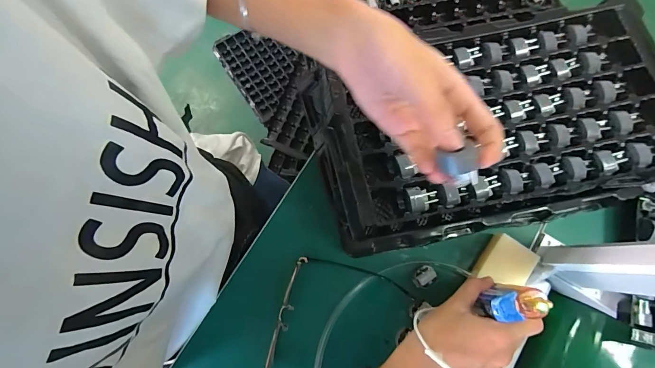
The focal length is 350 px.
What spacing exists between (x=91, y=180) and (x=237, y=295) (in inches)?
10.24

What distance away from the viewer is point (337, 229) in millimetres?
439

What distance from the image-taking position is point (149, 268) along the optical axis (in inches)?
10.68

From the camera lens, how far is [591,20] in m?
0.39

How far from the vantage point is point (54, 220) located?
0.20 metres

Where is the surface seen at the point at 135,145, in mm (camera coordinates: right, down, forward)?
(-135, -27, 247)

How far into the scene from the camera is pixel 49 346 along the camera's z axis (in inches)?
8.01

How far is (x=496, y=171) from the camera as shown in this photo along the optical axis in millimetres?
347

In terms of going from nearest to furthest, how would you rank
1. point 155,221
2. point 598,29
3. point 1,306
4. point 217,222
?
point 1,306 < point 155,221 < point 217,222 < point 598,29

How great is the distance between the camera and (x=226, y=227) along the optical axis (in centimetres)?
37.3

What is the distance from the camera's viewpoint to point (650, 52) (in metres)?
0.38

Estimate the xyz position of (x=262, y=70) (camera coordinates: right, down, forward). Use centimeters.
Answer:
(-24.3, -42.3, 130.7)

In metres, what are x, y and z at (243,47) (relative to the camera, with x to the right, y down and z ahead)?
(-0.318, -0.518, 1.333)

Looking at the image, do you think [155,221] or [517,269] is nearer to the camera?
[155,221]

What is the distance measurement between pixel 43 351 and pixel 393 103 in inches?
10.49

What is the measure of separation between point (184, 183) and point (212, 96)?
3.513 ft

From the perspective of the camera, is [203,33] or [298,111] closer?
[298,111]

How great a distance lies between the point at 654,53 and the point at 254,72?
1.15 m

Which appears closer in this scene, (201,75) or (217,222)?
(217,222)

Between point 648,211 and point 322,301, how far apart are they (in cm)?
40.8

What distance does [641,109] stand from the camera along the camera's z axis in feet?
1.19

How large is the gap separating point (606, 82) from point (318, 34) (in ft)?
1.03

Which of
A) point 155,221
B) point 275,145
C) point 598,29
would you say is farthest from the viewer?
point 275,145
